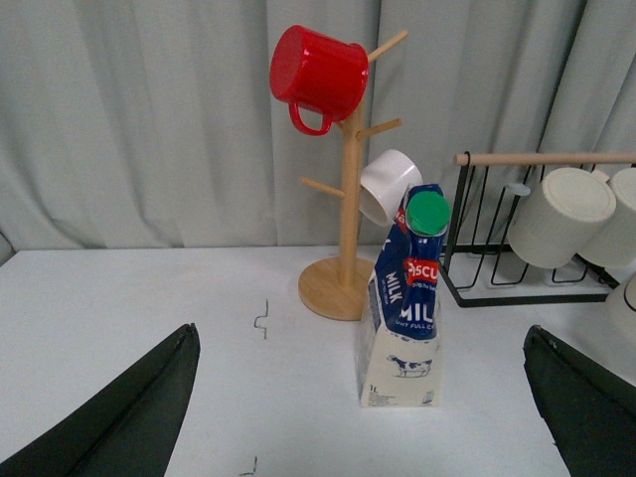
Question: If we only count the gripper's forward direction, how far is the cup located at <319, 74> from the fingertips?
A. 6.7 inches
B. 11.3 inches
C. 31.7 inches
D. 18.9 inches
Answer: B.

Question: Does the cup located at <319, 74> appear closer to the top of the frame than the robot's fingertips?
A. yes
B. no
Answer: A.

